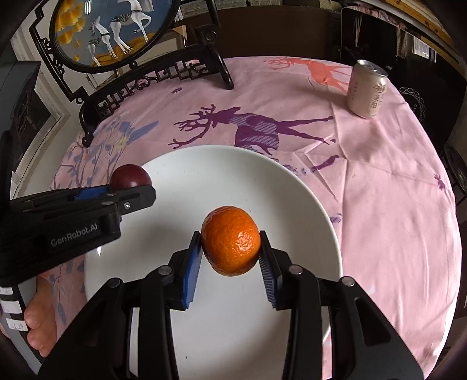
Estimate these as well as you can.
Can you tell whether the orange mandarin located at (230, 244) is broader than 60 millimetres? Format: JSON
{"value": false}
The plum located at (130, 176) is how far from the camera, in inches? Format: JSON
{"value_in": 5.1}
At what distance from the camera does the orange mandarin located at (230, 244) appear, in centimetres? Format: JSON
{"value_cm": 9.7}
